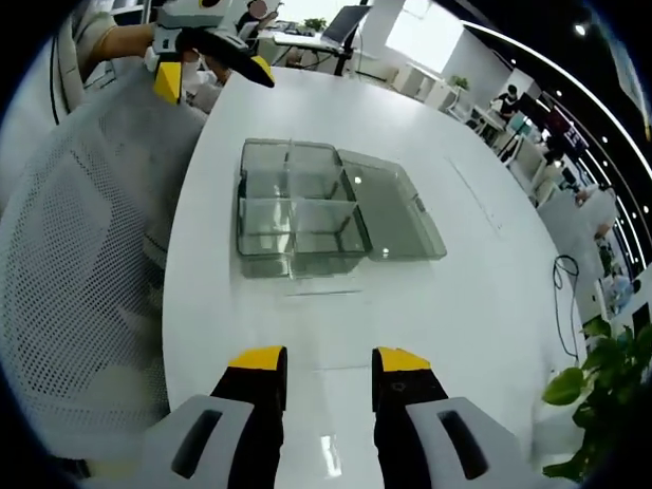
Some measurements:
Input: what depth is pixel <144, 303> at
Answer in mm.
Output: 156mm
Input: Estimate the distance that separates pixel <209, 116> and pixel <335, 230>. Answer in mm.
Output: 338mm
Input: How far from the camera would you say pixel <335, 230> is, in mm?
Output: 258mm
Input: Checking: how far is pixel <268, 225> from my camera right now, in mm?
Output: 223mm
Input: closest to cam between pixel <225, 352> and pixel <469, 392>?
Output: Pixel <225, 352>
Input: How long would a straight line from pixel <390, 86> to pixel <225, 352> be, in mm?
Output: 5242mm
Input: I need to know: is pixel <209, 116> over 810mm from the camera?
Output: No
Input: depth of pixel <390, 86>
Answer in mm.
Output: 3775mm
